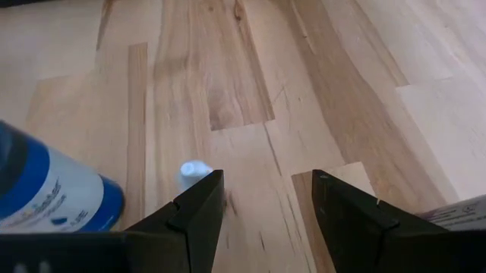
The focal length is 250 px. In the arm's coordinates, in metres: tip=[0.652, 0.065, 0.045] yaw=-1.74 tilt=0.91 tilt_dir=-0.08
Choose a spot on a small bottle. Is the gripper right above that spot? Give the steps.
Small bottle: pixel (194, 170)
Where the gripper would land: (273, 203)
Gap right in the image ≈ -0.046 m
Gap up in the image ≈ 0.018 m
Image right, in the arm's axes = (cos(yaw), sin(yaw)) = (cos(-1.74), sin(-1.74)) = (-0.168, -0.986)
Image up, in the arm's axes = (-sin(yaw), cos(yaw)) = (0.986, -0.168)
Move = gap right × image right + gap up × image up = -0.046 × (-0.168, -0.986) + 0.018 × (0.986, -0.168) = (0.025, 0.042) m
Target = tip + move = (0.652, 0.065) + (0.025, 0.042) = (0.677, 0.107) m
Distance to move = √(0.025² + 0.042²) = 0.049 m
Lined up (within 0.02 m)? 0.049 ≥ 0.02, so no
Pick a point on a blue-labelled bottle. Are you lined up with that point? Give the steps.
Blue-labelled bottle: pixel (59, 198)
Where the gripper would land: (273, 203)
Gap right in the image ≈ -0.085 m
Gap up in the image ≈ -0.012 m, ignoring height (the point only appears above the landing spot because of the viewpoint)
Image right, in the arm's axes = (cos(yaw), sin(yaw)) = (cos(-1.74), sin(-1.74)) = (-0.168, -0.986)
Image up, in the arm's axes = (-sin(yaw), cos(yaw)) = (0.986, -0.168)
Move = gap right × image right + gap up × image up = -0.085 × (-0.168, -0.986) + (-0.012) × (0.986, -0.168) = (0.002, 0.086) m
Target = tip + move = (0.652, 0.065) + (0.002, 0.086) = (0.654, 0.151) m
Distance to move = √(0.002² + 0.086²) = 0.086 m
Lined up (within 0.02 m)? 0.086 ≥ 0.02, so no
